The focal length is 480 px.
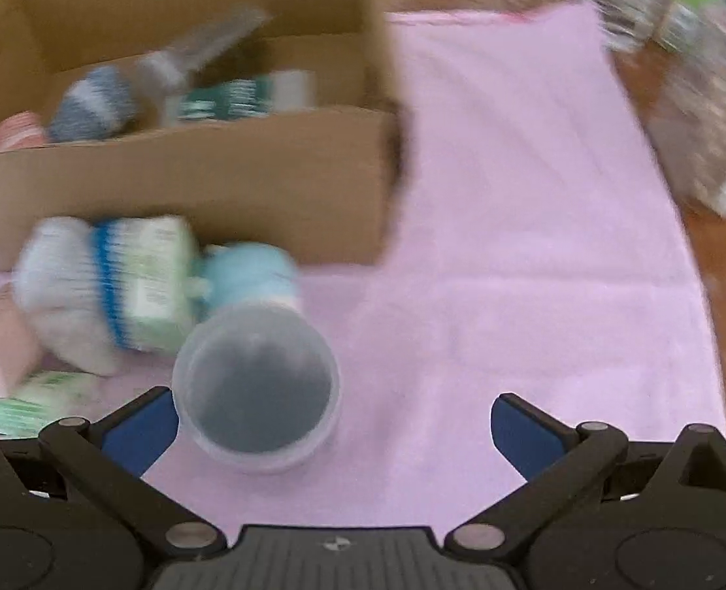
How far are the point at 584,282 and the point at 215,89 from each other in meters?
0.227

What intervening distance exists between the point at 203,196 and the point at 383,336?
4.04 inches

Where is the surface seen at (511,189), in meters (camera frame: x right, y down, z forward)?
(0.086, -0.060, 0.265)

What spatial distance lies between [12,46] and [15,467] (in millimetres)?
366

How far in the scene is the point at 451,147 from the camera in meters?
0.280

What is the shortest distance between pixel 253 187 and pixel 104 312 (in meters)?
0.085

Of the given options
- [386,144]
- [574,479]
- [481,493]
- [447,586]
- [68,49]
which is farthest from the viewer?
[68,49]

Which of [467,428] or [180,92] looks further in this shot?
[180,92]

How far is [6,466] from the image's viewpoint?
6.3 cm

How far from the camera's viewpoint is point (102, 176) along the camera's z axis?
0.167 metres

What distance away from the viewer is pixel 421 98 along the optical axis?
301 millimetres

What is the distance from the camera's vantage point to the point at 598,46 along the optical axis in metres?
0.329

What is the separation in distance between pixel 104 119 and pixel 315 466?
237 millimetres

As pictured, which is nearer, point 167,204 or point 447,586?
point 447,586

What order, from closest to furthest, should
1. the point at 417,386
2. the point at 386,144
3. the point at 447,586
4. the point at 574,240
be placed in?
the point at 447,586
the point at 386,144
the point at 417,386
the point at 574,240

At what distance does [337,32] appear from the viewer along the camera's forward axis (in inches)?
13.23

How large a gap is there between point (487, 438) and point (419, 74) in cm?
24.3

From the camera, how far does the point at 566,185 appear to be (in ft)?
0.877

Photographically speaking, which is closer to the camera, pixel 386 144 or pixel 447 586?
pixel 447 586

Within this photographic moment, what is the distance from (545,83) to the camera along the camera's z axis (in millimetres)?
311

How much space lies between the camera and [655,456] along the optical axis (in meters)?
0.080

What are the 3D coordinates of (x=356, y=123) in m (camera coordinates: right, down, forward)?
(-0.002, -0.057, 0.155)

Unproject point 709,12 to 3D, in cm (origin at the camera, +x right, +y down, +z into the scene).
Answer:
(21.3, -16.7, 19.9)
